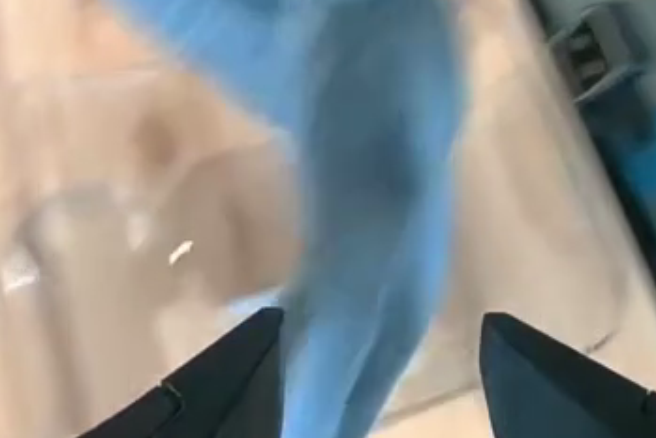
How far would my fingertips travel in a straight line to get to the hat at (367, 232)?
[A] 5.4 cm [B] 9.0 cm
A
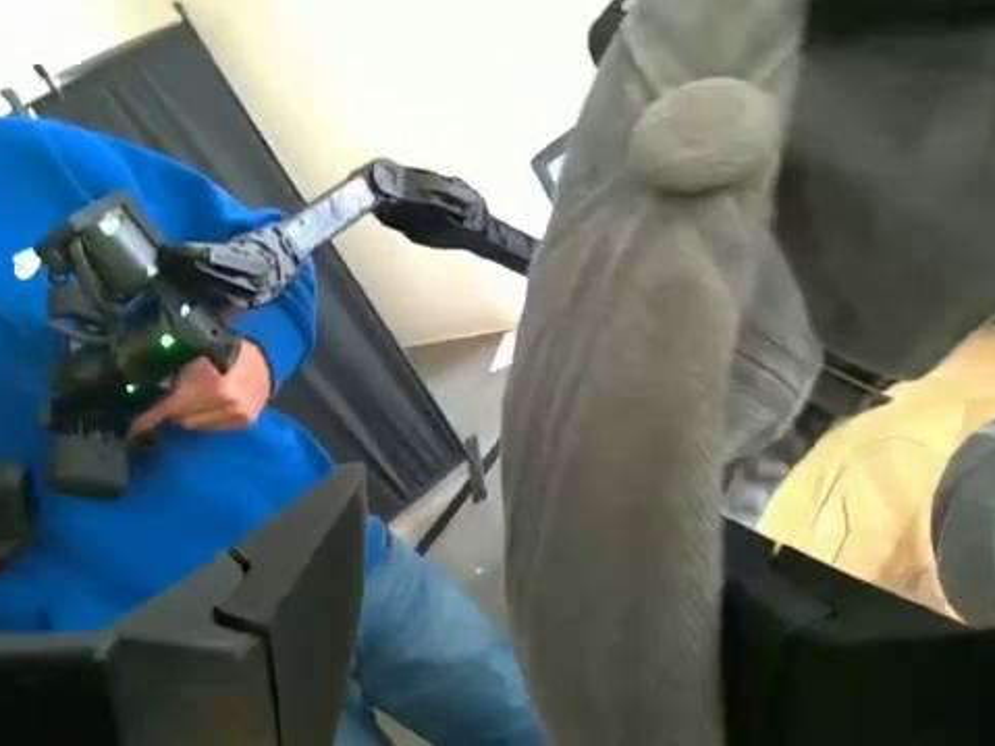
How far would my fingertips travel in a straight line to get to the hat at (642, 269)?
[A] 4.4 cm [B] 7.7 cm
A
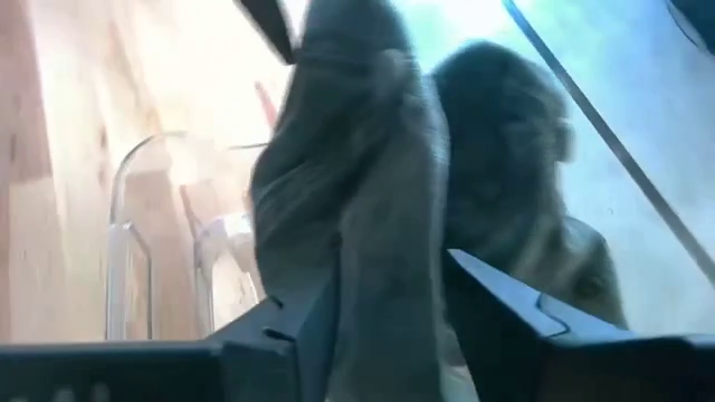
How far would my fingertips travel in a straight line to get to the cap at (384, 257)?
1.1 cm.
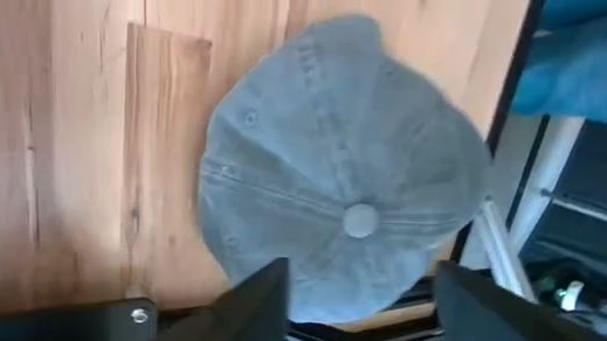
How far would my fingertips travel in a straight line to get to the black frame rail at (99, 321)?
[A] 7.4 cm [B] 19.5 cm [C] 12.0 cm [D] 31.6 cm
B
